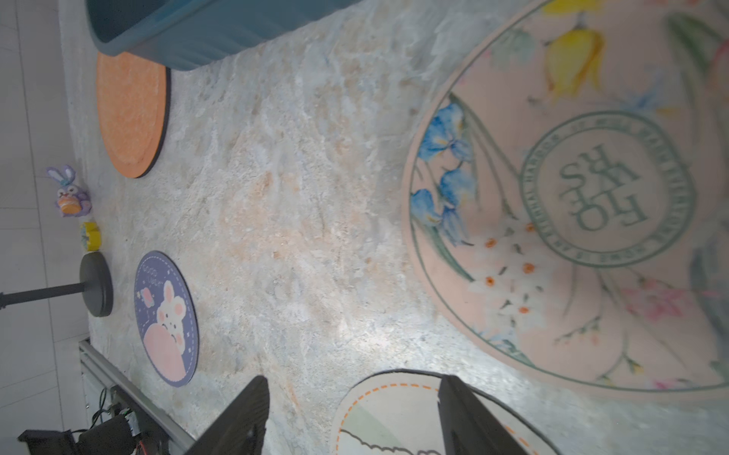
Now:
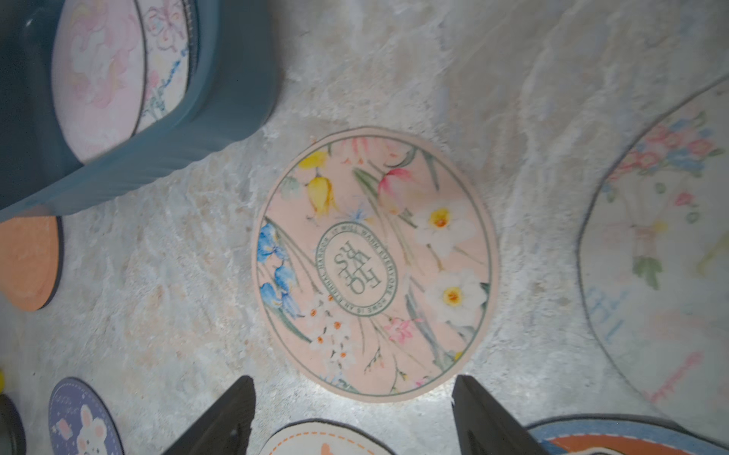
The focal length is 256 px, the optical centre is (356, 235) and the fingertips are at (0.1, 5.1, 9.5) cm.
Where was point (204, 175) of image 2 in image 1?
[362, 28]
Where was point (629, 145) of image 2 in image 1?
out of view
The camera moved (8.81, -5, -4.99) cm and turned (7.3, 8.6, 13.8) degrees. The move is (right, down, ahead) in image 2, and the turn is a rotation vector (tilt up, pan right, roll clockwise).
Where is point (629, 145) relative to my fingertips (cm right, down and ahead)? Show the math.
Same point in image 1: out of view, so can't triangulate
Depth by eye ≈ 12.9 cm
Right of the camera ≈ 13.9 cm
Down from the camera ≈ -4.3 cm
From the fingertips = (right, down, depth) − fingertips = (13.9, -4.3, 12.9) − (0.1, 5.1, 9.5) = (13.8, -9.4, 3.4) cm
Between the fingers? no
